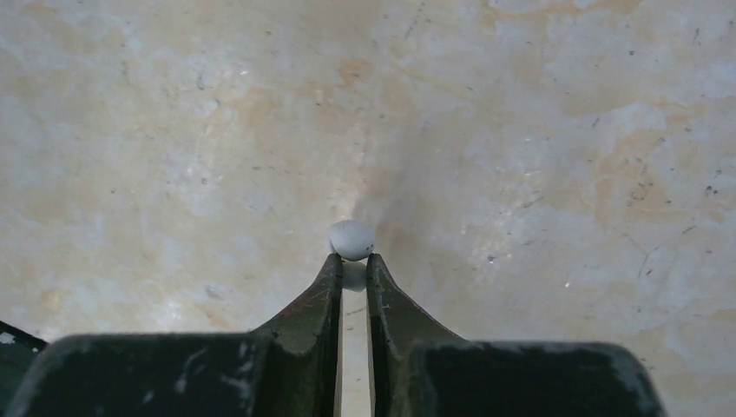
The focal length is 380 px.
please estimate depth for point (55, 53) 18.2 centimetres
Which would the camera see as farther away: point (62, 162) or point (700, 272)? point (62, 162)
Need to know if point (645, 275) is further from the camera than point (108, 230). no
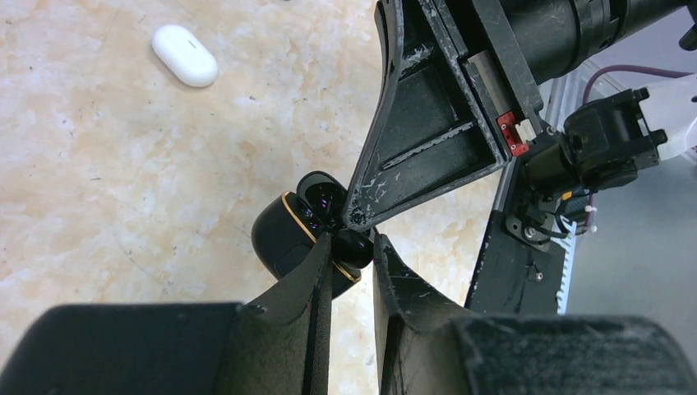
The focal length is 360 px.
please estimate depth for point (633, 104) 34.1 centimetres
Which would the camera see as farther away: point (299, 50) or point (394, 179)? point (299, 50)
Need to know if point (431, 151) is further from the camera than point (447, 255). no
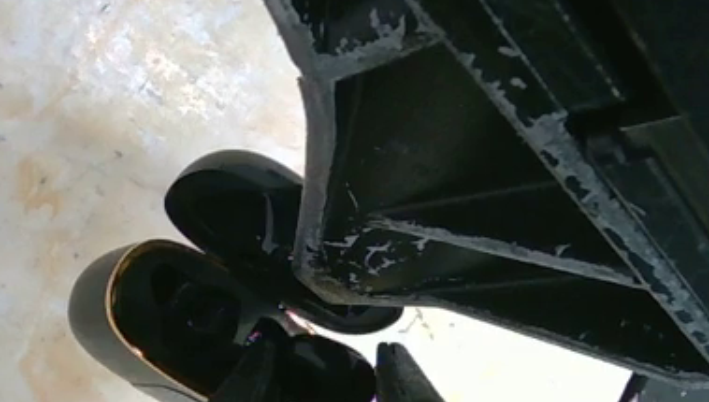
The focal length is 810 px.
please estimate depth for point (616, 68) 6.2 centimetres
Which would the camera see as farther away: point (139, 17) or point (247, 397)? point (139, 17)
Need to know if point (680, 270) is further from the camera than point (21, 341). no
